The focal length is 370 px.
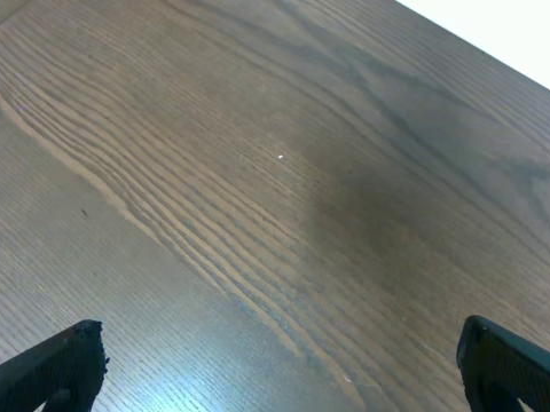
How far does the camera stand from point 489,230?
0.332 m

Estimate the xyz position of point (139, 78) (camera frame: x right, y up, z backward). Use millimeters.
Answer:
(-137, 128, -373)

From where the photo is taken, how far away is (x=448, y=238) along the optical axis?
1.080 ft

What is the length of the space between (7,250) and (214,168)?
0.196m

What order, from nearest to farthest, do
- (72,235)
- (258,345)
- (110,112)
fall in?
(258,345) < (72,235) < (110,112)

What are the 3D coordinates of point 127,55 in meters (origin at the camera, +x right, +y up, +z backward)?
(-0.151, 0.155, -0.380)

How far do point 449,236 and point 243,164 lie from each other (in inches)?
7.75

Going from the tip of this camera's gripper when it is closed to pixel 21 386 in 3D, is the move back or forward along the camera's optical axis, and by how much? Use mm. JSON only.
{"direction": "back", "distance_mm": 28}

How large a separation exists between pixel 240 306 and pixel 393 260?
138mm

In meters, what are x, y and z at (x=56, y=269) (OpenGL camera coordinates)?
(-0.190, -0.055, -0.320)

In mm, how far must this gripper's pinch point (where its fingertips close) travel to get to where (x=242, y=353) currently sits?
226

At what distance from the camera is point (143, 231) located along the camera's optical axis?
0.329m

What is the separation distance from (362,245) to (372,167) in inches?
2.94

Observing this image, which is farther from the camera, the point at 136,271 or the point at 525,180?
the point at 525,180

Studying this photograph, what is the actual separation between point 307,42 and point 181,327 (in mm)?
303

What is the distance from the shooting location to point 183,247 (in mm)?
326

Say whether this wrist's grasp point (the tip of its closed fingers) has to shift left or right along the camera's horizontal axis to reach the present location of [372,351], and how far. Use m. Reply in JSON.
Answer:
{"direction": "right", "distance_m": 0.081}

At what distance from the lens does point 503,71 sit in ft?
1.238

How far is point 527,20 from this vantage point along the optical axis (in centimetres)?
37.5

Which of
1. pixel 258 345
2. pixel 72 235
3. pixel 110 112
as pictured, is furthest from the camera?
pixel 110 112

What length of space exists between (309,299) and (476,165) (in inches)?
7.91

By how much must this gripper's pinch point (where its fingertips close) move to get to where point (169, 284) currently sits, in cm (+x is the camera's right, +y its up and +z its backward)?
(-8.9, -3.3, -22.2)

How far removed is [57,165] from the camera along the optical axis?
346 millimetres

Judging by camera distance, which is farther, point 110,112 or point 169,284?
point 110,112

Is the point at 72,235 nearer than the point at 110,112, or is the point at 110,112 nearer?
the point at 72,235

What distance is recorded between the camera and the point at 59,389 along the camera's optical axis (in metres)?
0.078

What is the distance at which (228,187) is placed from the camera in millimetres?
341
